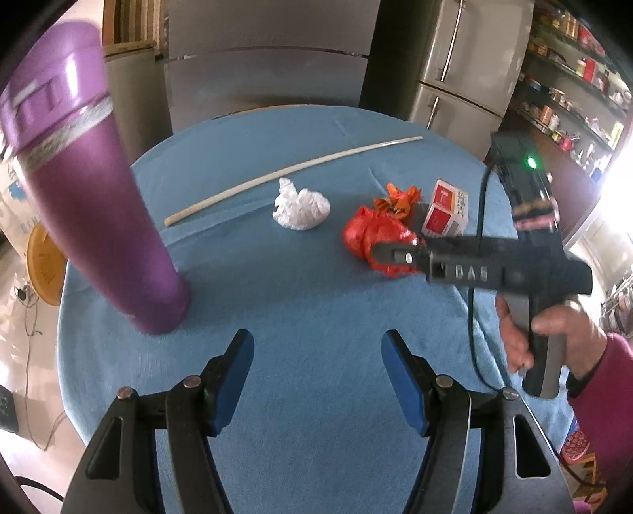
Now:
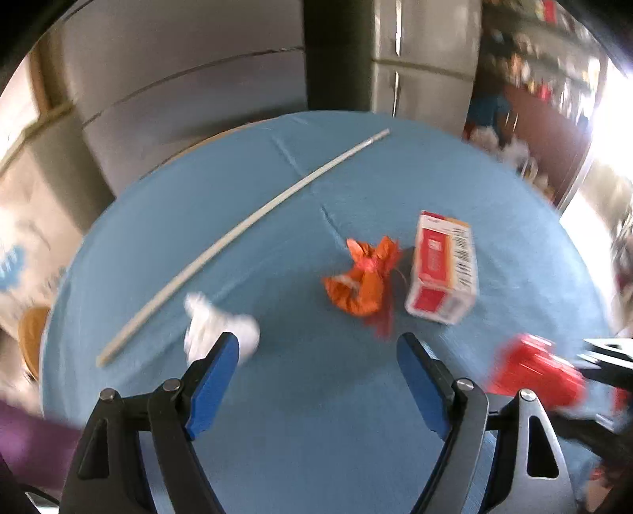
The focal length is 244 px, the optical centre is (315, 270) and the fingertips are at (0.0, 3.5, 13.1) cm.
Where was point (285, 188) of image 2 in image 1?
[340, 150]
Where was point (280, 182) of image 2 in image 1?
[336, 145]
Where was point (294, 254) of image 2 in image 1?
[349, 185]
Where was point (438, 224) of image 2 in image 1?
[448, 186]
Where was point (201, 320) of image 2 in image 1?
[289, 195]
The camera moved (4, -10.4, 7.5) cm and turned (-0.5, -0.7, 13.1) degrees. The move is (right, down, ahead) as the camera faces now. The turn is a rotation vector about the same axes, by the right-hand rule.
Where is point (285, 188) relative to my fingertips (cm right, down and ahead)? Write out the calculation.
Same point in image 1: (340, 150)
Lens distortion: too large to triangulate
Depth: about 28.0 cm
Right of the camera: about -3.6 cm
Down from the camera: about -10.0 cm
Offset = (right, down, depth) - fingertips = (-3.6, -10.0, 28.0) - (0.0, 3.5, 13.1) = (-3.6, -13.5, 14.9) cm
Between the fingers? no
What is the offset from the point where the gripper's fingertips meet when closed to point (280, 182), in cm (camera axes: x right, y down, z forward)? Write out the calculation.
Same point in image 1: (336, 145)
Lens distortion: too large to triangulate
Depth: about 28.8 cm
Right of the camera: about -4.4 cm
Down from the camera: about -11.0 cm
Offset = (right, down, depth) - fingertips = (-4.4, -11.0, 28.8) - (0.0, 3.5, 13.1) = (-4.4, -14.5, 15.7) cm
Between the fingers? no
